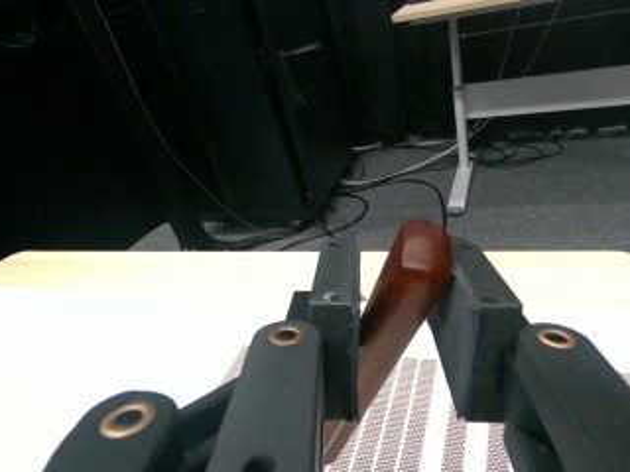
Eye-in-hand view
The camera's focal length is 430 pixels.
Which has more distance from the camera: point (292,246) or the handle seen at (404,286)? It's point (292,246).
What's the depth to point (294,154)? 1.60 m from the camera.
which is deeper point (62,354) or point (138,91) Point (138,91).
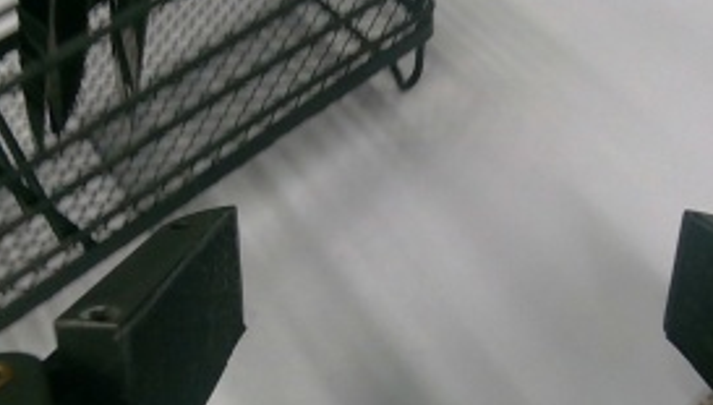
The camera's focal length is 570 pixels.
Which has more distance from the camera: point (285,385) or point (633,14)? It's point (633,14).
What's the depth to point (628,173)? 0.16 m from the camera.
